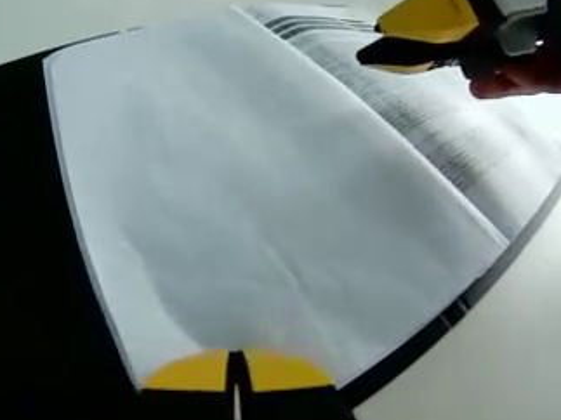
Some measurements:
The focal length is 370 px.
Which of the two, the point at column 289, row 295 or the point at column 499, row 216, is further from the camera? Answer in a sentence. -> The point at column 499, row 216 is the more distant one.
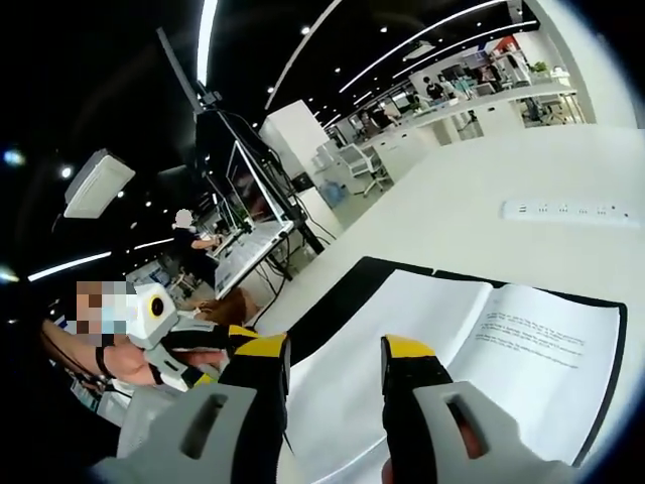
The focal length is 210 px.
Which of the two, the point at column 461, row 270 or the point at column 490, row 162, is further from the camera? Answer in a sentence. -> The point at column 490, row 162 is the more distant one.
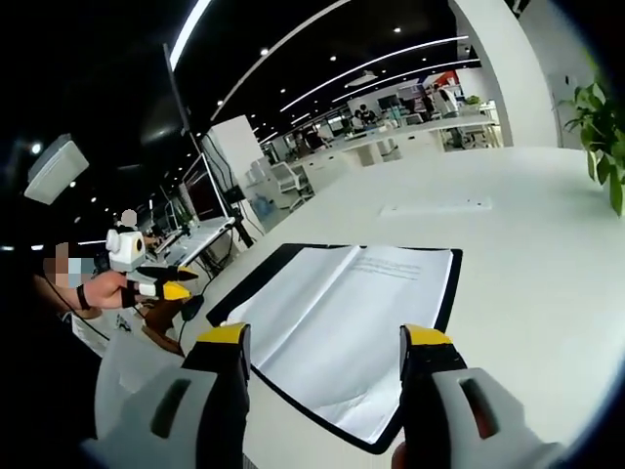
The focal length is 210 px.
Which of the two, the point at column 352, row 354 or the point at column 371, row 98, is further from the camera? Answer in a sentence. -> The point at column 371, row 98 is the more distant one.
